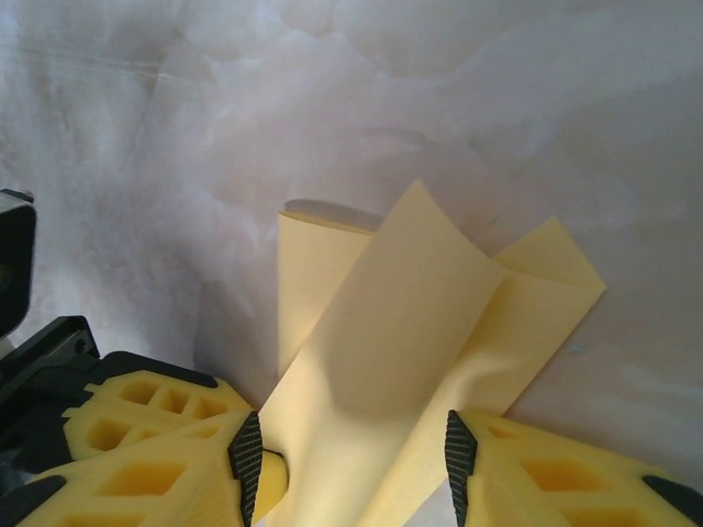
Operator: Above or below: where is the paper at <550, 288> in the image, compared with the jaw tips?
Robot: above
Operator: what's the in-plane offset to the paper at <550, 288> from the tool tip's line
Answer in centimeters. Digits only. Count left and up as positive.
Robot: -3.6, 3.5
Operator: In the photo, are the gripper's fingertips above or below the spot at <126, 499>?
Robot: above
